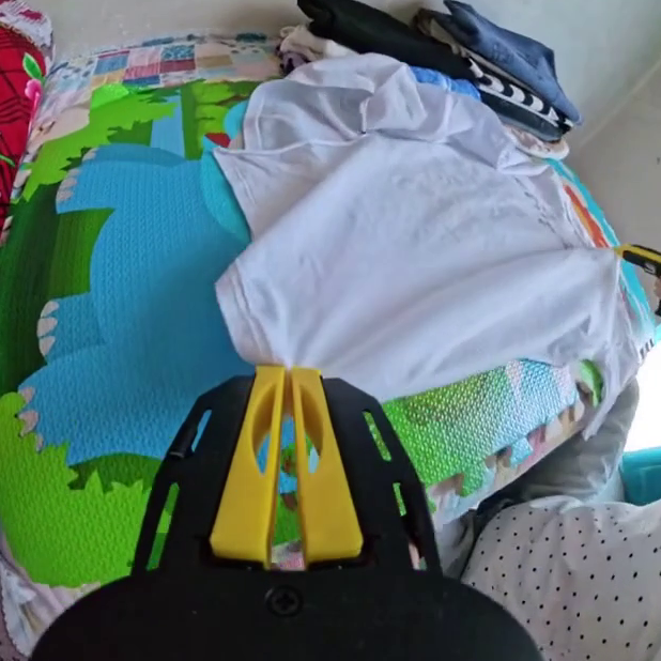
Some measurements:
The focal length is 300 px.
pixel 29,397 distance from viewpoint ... 6.8 inches
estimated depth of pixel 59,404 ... 7.2 inches
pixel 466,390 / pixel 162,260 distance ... 14.1 inches
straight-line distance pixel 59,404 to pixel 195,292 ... 6.5 inches
